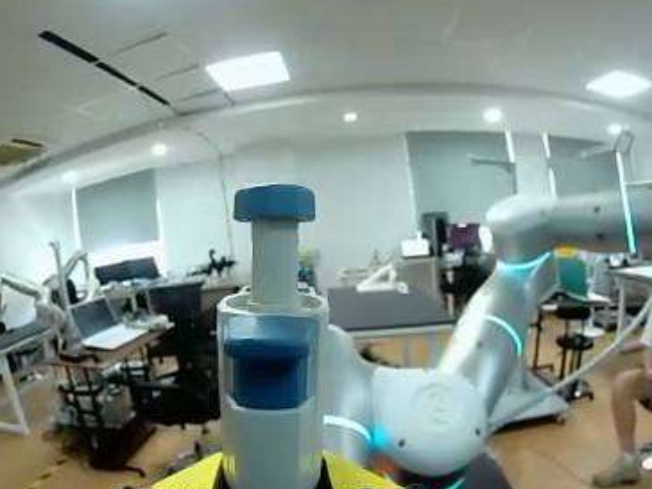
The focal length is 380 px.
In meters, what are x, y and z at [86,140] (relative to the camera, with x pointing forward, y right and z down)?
(3.548, -2.578, -1.292)

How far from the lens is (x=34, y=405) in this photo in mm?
2510

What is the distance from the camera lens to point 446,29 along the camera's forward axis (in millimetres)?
2387

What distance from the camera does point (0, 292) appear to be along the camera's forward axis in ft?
6.325

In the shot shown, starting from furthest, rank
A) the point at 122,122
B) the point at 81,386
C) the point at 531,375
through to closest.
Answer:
the point at 122,122, the point at 531,375, the point at 81,386

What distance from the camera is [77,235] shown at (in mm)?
5358

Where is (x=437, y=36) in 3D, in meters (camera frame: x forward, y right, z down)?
(2.518, 0.892, -1.610)

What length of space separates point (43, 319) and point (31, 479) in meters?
1.841

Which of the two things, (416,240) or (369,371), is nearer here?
(369,371)

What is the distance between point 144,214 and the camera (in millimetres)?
5371

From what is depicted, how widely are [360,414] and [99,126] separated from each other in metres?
4.038

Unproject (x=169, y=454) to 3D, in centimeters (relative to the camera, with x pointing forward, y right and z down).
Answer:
(191.7, -94.0, 126.5)

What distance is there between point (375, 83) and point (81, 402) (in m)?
3.778

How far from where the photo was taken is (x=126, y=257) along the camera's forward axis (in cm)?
538.2

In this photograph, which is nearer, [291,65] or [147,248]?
[291,65]

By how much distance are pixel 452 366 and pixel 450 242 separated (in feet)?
16.014

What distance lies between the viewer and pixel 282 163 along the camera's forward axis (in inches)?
202.83

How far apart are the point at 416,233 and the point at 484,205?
117.9 cm

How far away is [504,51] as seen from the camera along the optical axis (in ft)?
8.718

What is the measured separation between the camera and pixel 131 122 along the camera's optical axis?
3501 mm

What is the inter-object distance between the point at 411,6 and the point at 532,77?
6.039ft

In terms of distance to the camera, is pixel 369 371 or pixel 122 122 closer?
pixel 369 371

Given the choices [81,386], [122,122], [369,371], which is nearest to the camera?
[369,371]
